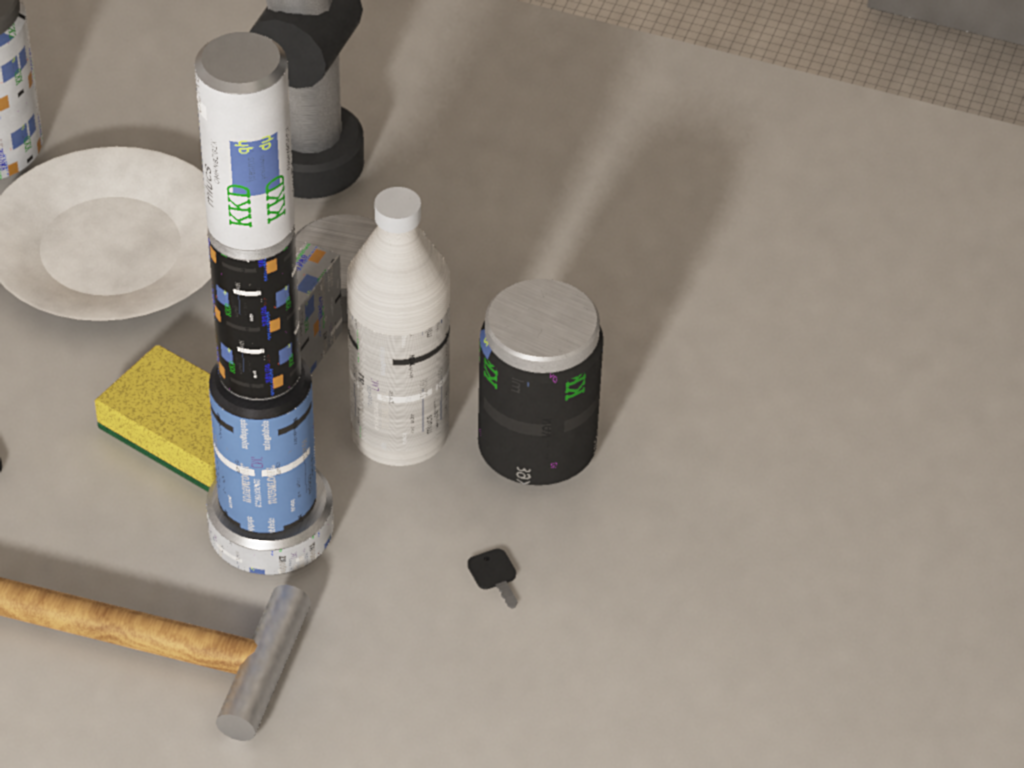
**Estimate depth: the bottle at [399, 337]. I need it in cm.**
190 centimetres

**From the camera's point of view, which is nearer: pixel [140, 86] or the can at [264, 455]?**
the can at [264, 455]

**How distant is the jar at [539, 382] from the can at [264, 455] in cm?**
19 centimetres

